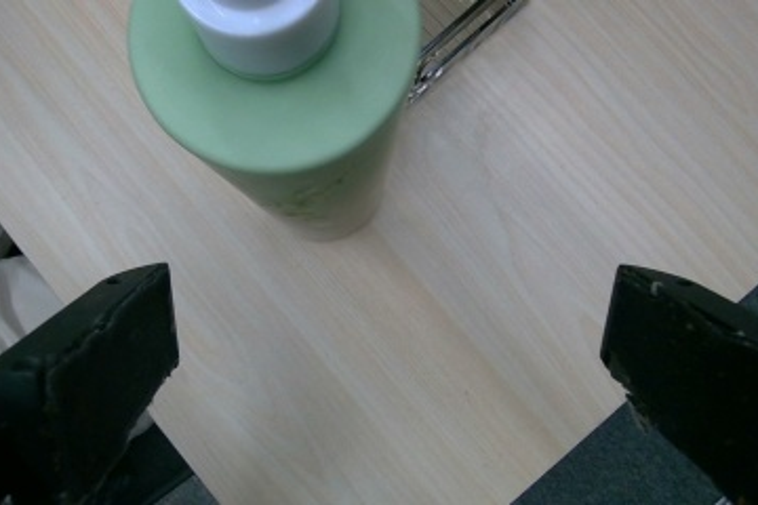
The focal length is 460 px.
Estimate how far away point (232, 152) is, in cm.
11.8
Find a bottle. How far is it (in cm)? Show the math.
Pixel: (272, 78)
Edges: (156, 119), (399, 119)
Apparent size = 399 - 156 = 243 px
Physical size ≈ 6.3 cm
Distance = focal length × physical size / apparent size = 460 × 6.3 / 243 = 11.9 cm
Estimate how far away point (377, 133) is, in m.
0.12
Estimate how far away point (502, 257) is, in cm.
29.6
